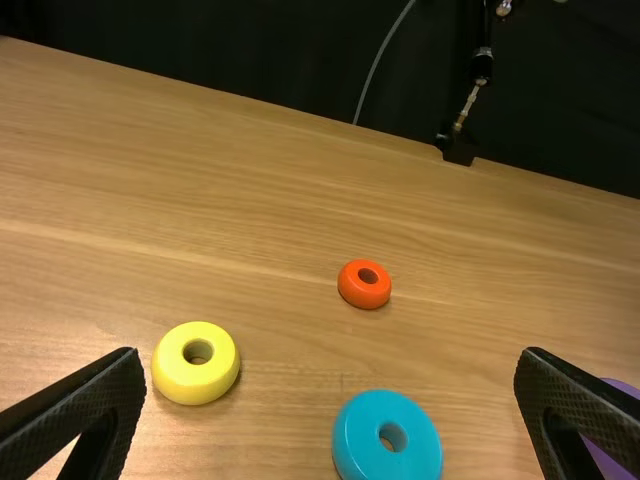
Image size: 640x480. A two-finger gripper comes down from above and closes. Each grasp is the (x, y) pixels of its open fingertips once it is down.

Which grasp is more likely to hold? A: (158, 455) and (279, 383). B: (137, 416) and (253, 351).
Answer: B

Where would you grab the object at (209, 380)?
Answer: [[132, 369], [255, 372]]

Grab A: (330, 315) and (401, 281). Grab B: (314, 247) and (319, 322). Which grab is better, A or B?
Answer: A

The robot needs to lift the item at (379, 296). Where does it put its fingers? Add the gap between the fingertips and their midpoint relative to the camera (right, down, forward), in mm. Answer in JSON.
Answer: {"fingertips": [[326, 272], [399, 307]], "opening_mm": 65, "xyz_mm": [31, 42, 318]}

